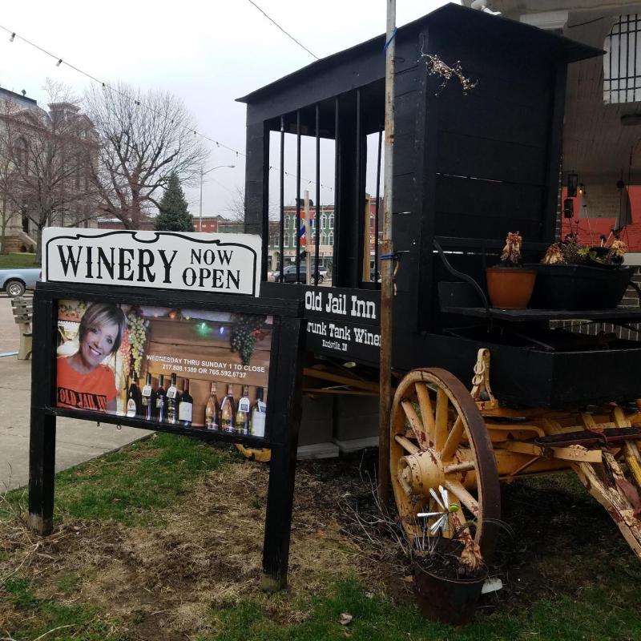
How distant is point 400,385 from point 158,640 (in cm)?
179

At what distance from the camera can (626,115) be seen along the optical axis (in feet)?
25.5

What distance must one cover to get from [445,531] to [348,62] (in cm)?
310

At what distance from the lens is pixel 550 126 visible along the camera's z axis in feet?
13.0

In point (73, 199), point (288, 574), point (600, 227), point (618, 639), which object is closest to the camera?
point (618, 639)

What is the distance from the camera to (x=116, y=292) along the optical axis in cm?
334

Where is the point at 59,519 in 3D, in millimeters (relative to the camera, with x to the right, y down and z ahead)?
(-1630, 1244, 3781)

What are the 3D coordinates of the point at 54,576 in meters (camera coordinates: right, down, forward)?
(-1.39, 1.34, 3.16)

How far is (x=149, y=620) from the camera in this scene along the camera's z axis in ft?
9.20

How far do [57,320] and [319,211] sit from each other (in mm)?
1966

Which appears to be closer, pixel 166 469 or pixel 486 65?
pixel 486 65

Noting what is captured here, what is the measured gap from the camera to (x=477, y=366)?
10.1 feet

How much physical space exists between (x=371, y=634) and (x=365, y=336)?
1882 mm

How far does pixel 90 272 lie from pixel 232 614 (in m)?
1.95

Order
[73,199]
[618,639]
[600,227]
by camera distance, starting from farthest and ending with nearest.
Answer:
[73,199]
[600,227]
[618,639]

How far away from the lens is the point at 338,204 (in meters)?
4.84

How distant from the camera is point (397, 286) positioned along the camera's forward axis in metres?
3.72

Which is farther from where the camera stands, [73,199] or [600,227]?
[73,199]

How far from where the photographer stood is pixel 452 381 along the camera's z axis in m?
3.04

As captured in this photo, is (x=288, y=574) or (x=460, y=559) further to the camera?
(x=288, y=574)

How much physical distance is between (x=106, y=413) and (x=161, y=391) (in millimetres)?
372

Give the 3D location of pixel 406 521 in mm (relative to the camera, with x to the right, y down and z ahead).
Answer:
(486, 1132, 3414)

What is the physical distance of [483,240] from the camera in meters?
3.41
